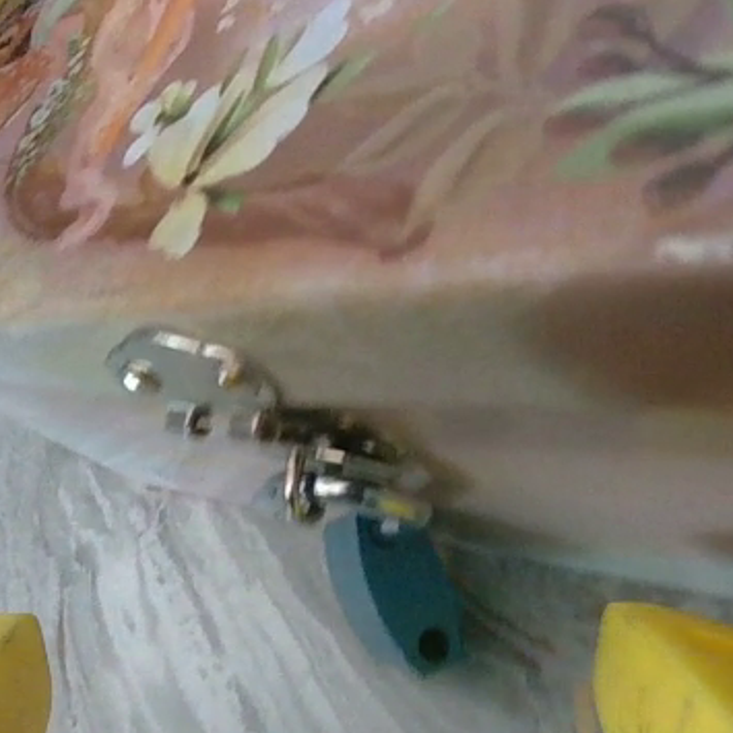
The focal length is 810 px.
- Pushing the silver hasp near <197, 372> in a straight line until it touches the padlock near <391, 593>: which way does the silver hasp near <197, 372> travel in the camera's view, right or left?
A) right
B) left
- A)
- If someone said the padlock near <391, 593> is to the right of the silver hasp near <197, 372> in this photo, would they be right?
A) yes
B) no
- A)
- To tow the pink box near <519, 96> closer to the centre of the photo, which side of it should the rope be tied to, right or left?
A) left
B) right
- A)
